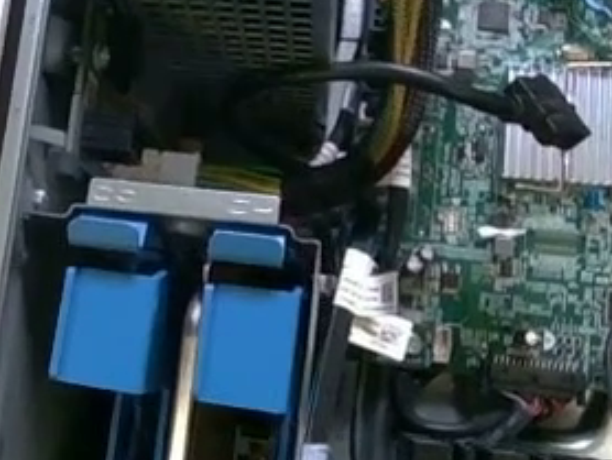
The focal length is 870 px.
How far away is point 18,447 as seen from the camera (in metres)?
0.207

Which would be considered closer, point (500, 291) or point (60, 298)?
point (60, 298)

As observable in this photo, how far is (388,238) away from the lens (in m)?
0.280

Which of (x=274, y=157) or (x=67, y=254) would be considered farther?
(x=274, y=157)

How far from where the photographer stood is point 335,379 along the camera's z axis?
0.261 meters

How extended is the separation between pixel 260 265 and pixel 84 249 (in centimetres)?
4.1

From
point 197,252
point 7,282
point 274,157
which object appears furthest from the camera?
point 274,157

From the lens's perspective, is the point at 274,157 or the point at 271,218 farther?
the point at 274,157

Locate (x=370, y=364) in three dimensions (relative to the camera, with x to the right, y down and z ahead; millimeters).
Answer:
(23, 50, 330)

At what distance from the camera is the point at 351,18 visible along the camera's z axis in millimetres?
363

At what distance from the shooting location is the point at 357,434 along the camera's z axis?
33.1 cm

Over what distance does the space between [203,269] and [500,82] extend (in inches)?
7.08

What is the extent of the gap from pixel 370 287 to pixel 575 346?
3.87 inches

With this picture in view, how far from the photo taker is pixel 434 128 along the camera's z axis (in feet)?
1.115

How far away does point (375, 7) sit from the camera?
1.056 feet

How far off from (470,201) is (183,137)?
110 millimetres

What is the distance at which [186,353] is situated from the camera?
0.197 meters

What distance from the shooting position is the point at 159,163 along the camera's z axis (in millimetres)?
251

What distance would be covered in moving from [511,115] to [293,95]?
2.74 inches

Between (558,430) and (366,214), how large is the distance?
119 millimetres

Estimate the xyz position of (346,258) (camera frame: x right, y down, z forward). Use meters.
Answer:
(0.012, 0.009, 0.276)

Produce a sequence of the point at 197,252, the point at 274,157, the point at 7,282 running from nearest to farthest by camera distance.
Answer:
the point at 7,282 < the point at 197,252 < the point at 274,157

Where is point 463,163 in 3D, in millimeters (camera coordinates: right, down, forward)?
(58, -25, 338)
